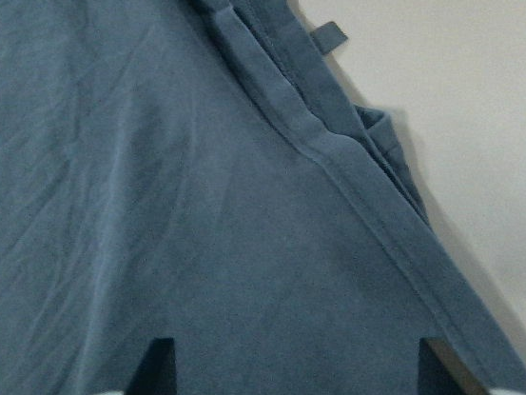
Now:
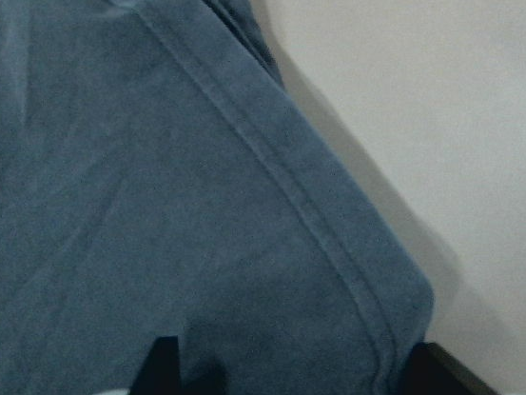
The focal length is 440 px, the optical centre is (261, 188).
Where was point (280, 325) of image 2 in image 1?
out of view
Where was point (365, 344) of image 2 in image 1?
out of view
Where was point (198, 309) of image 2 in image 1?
out of view
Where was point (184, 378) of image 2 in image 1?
out of view
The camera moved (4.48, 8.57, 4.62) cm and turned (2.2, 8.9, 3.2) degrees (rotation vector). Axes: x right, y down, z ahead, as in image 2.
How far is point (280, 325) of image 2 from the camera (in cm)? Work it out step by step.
Match in image 1: out of view, so can't triangulate
Estimated depth ≈ 13.3 cm
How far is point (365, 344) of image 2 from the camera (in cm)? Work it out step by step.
Match in image 1: out of view, so can't triangulate
Estimated depth ≈ 12.7 cm
